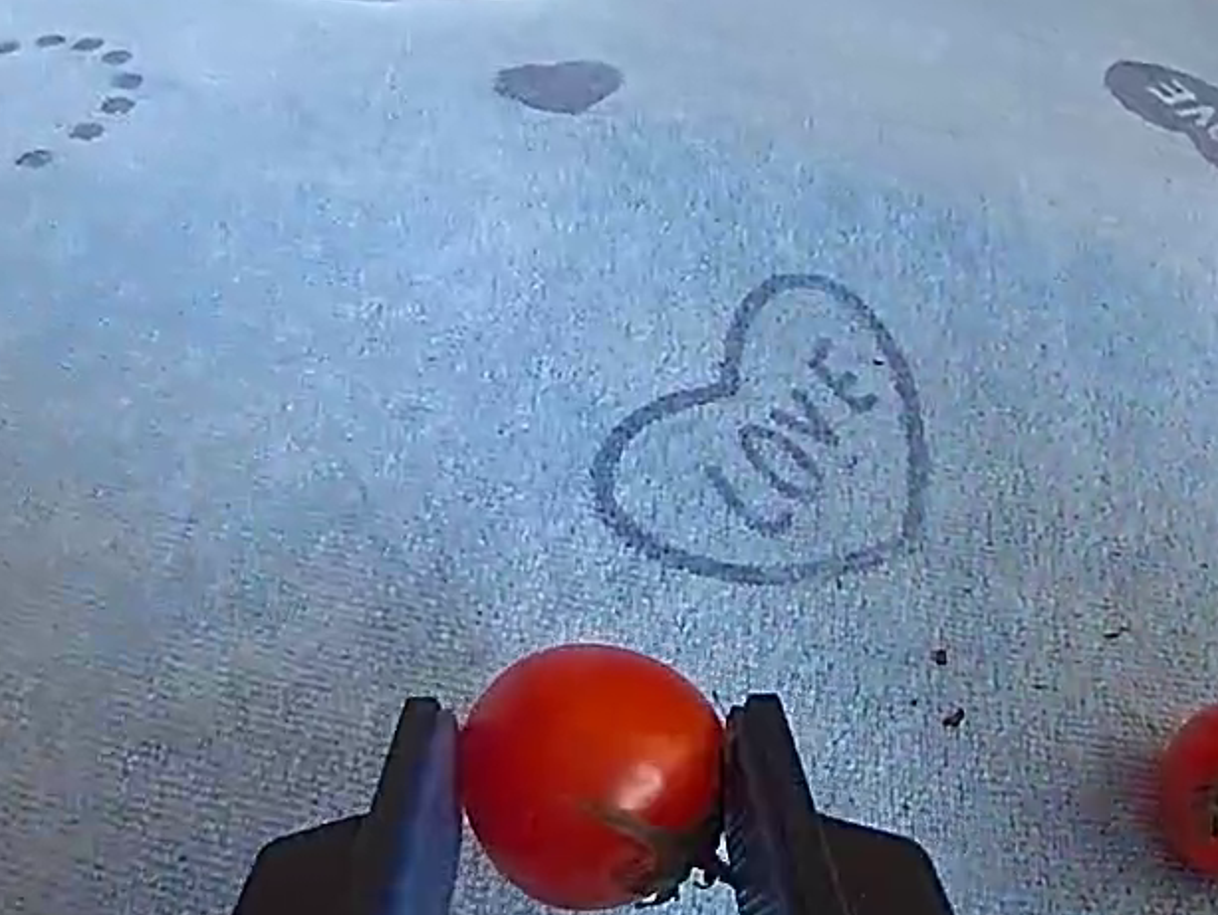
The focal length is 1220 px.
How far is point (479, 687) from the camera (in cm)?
17.2
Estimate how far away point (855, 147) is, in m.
0.299
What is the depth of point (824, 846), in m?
0.095
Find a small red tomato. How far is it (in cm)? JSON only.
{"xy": [586, 755], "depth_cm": 11.2}
